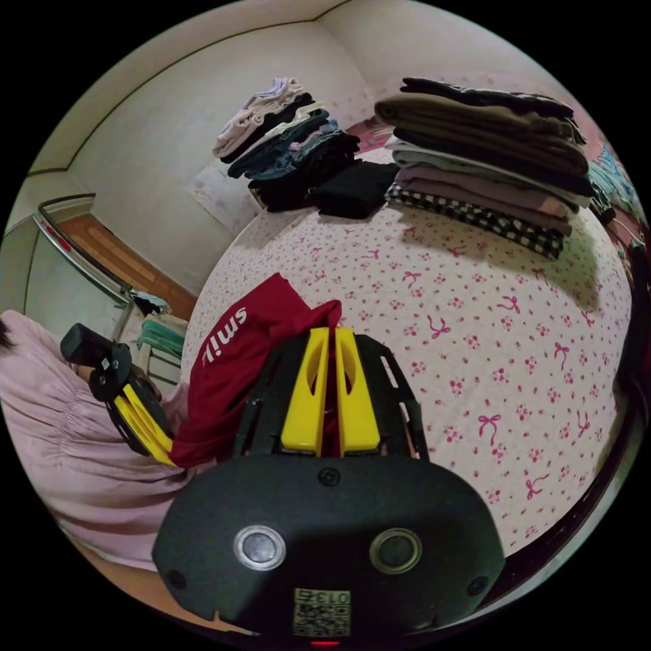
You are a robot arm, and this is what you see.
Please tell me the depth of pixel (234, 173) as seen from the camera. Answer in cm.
~58.4 centimeters.

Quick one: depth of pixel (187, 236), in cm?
~173.4 centimeters.

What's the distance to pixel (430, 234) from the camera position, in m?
~0.312 meters.

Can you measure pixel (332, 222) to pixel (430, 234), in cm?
~29.0 centimeters.

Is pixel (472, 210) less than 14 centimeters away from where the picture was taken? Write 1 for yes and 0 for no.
0

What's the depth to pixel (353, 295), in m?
~0.334 meters.

